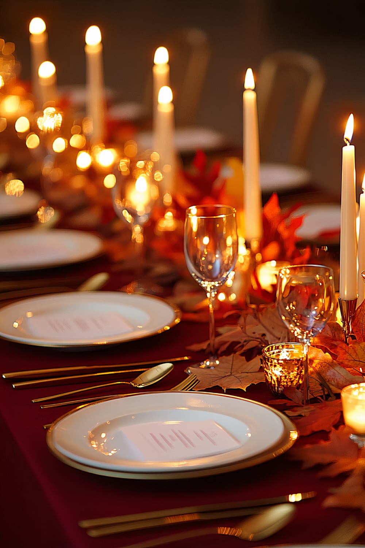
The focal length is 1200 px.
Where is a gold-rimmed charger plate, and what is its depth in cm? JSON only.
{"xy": [169, 406], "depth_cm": 138.9}
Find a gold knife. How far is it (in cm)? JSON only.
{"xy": [196, 509], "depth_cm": 121.5}
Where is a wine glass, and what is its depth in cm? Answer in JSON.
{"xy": [211, 254], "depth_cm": 154.7}
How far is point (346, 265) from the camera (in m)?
1.434
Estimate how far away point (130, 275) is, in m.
2.031
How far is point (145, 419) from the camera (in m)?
1.374
